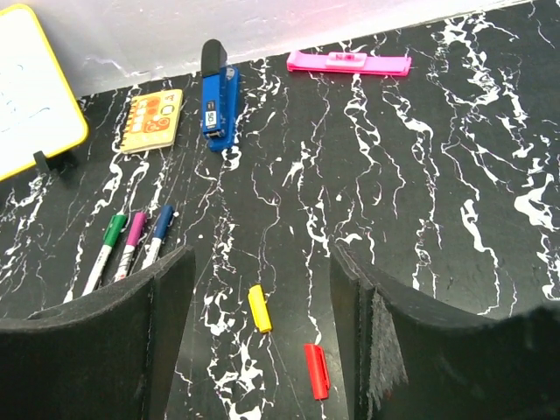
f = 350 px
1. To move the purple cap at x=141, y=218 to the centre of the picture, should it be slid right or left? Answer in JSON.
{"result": "right"}
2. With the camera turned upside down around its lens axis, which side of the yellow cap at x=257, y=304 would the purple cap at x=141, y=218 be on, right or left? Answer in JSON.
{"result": "right"}
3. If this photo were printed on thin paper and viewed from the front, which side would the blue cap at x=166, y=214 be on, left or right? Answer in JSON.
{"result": "left"}
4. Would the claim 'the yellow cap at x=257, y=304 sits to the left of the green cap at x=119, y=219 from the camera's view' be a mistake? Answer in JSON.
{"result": "yes"}
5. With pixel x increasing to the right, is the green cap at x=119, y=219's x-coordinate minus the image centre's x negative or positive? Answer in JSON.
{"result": "negative"}
